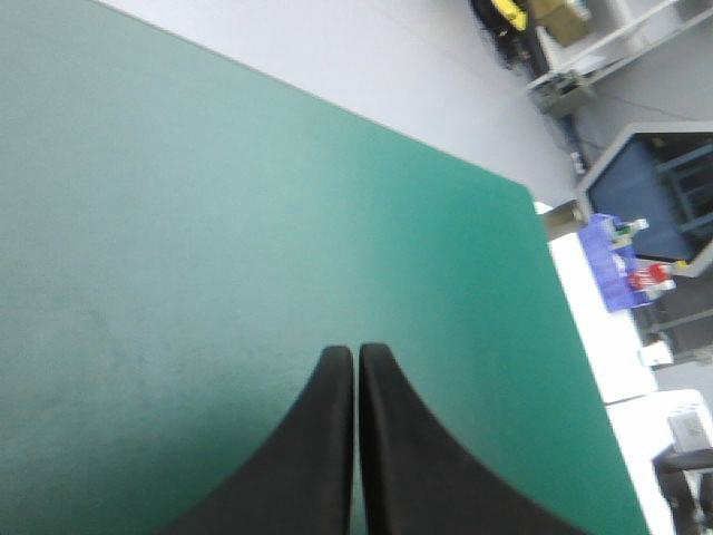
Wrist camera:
<question>As seen in the photo, which lies farther from the camera: the spot at pixel (330, 496) or the spot at pixel (614, 284)?</question>
<answer>spot at pixel (614, 284)</answer>
<question>How far is the spot at pixel (570, 47) from where the picture was taken (cm)? Digits only.</question>
<answer>241.4</answer>
<question>Compute the depth of the spot at pixel (686, 308) in camera coordinates. Give it in cm. Digits only.</question>
<answer>205.6</answer>
<question>From where this photo was taken, how far away is the spot at pixel (299, 431) (cm)? Digits only.</question>
<answer>8.2</answer>
<question>Is the spot at pixel (334, 397) located more distant from the camera compared to the spot at pixel (628, 40)? True or false?</question>
<answer>false</answer>
<question>what's the real distance the spot at pixel (628, 40) to the spot at pixel (614, 284)
Give it in cm. Digits only.</question>
<answer>162.5</answer>
